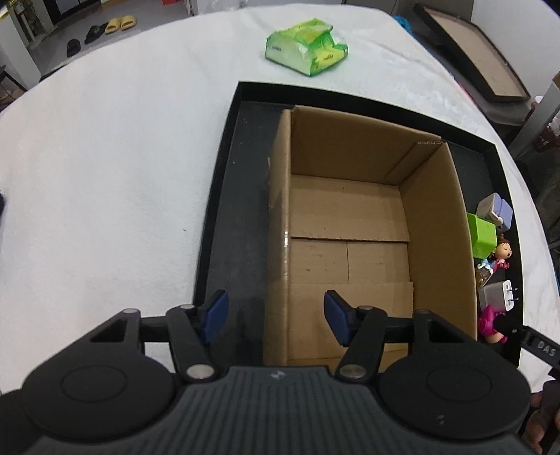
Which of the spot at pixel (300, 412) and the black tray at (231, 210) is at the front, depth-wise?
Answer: The spot at pixel (300, 412)
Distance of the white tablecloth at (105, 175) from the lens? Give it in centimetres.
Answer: Approximately 26.1cm
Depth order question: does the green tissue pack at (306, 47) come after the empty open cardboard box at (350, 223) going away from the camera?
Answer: Yep
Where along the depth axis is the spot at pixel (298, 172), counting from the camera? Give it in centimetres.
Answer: Approximately 25.3cm
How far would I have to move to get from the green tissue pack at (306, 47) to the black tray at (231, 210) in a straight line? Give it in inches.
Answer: Approximately 10.4in
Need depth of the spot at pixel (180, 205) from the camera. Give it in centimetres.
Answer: Approximately 25.4cm
